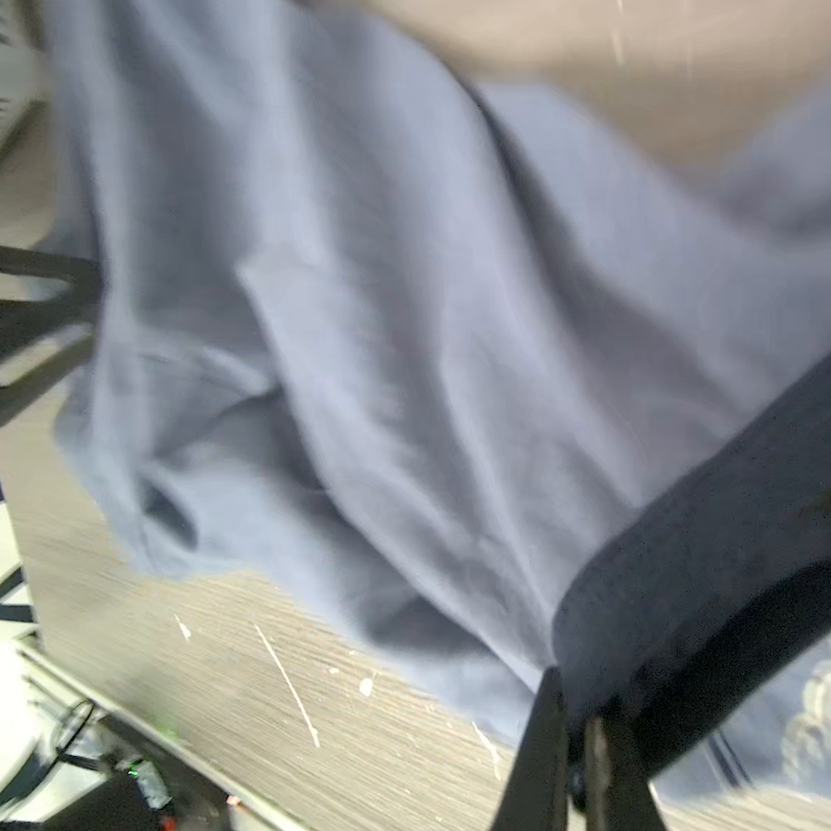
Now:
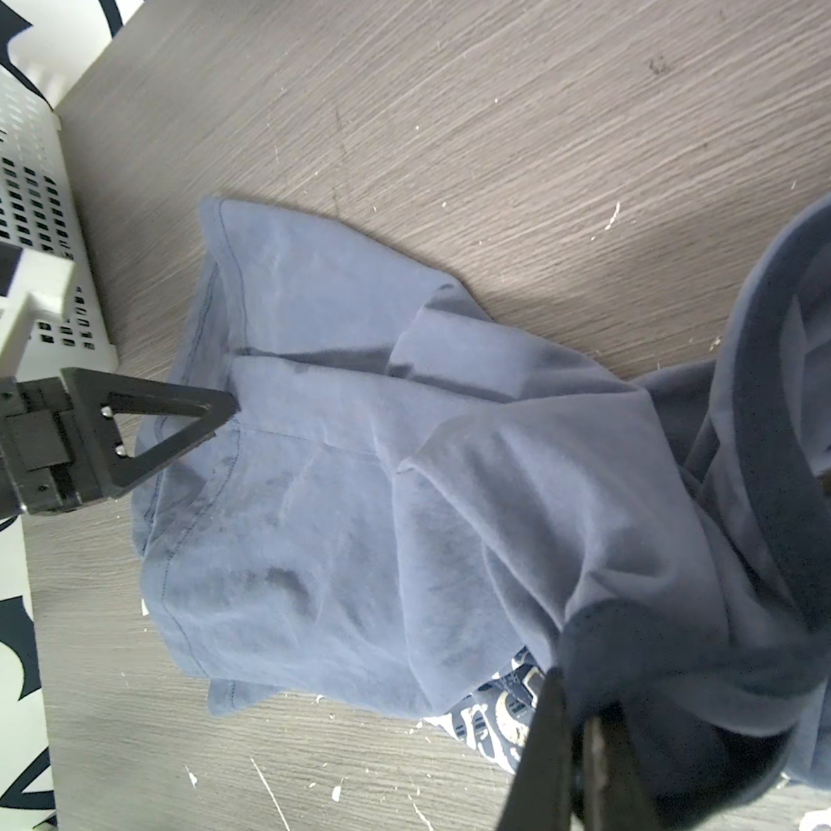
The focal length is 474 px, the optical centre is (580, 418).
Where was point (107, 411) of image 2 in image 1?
moved
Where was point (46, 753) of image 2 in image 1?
[18, 570]
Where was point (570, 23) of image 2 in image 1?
out of view
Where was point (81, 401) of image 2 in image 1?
moved
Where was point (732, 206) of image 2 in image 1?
out of view
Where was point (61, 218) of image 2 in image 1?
out of view
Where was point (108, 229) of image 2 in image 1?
out of view
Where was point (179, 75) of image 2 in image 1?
out of view
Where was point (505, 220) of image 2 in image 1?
out of view
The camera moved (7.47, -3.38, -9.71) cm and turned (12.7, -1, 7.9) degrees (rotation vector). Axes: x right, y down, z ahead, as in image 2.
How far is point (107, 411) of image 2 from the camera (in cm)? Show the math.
Match in image 1: it moved, so can't triangulate
Depth ≈ 26.5 cm
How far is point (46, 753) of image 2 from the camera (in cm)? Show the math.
Match in image 1: (18, 570)
Lens distortion: small, but non-square pixels can throw off triangulation
Depth ≈ 57.3 cm
